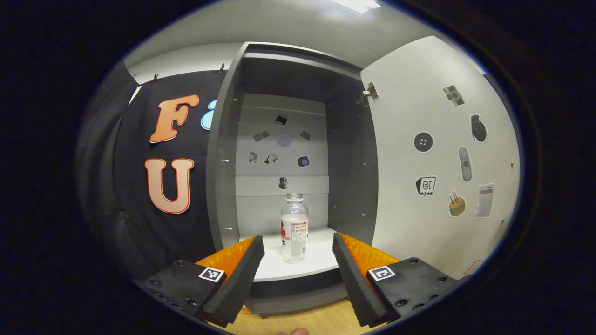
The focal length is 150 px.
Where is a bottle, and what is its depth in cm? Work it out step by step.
Position in the image: (294, 211)
Edge pixels: (281, 227), (308, 227)
Size in the image = 308 - 281 = 27 px
Real size ~ 5.7 cm
Depth = focal length * real size / size in the image = 150 * 5.7 / 27 = 31.7 cm
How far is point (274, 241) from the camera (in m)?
0.439
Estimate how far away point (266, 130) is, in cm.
53.7
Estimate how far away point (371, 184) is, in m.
0.361
